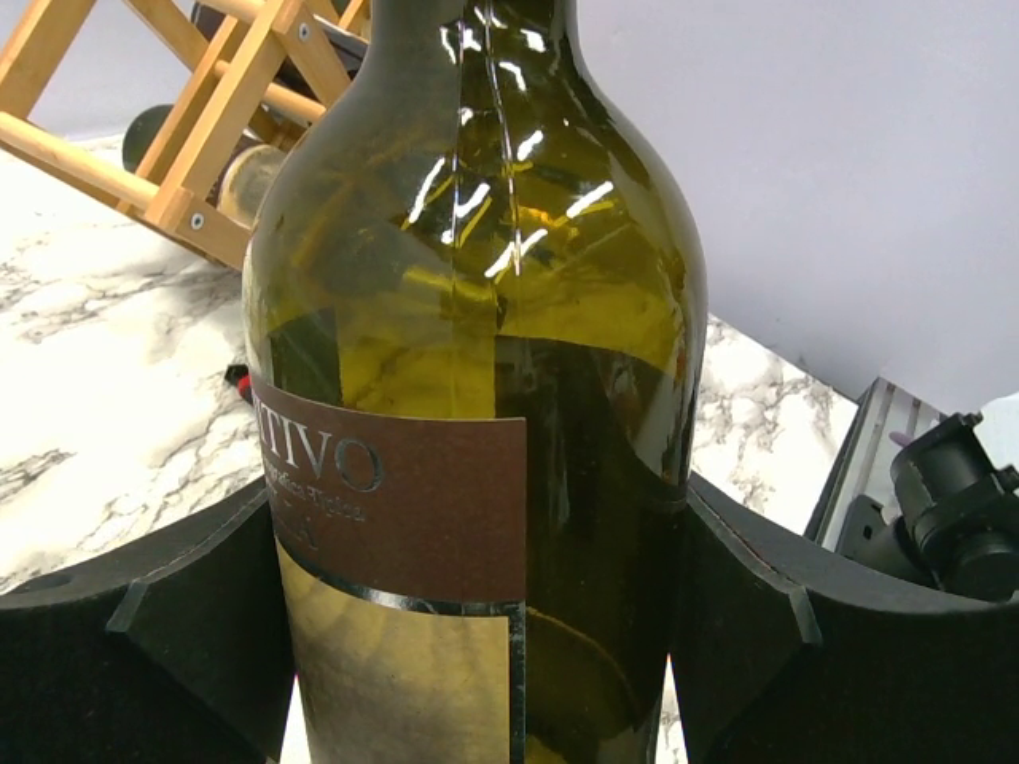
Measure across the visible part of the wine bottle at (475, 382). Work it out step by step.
Real span ≈ 6.5 cm
Opposite edges: (253, 382), (696, 382)
Span in the image = 696 - 253 = 443 px
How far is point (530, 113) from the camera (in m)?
0.080
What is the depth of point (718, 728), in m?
0.095
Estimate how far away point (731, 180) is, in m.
0.664
